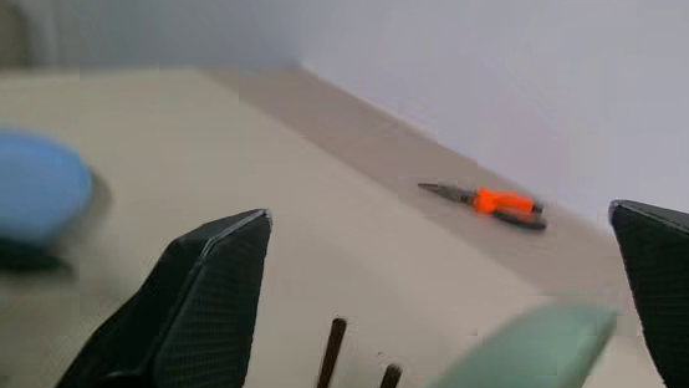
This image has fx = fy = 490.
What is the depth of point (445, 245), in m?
0.51
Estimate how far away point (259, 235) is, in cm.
9.4
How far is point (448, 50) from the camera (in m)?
0.69
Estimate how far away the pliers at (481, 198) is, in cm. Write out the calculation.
True span ~ 13.9 cm
Edge pixels: (438, 184), (544, 219)
Span in the image = sqrt((544 - 438)**2 + (219 - 184)**2) = 112 px
Distance from the camera = focal length * true span / span in the image = 490 * 13.9 / 112 = 60.8 cm
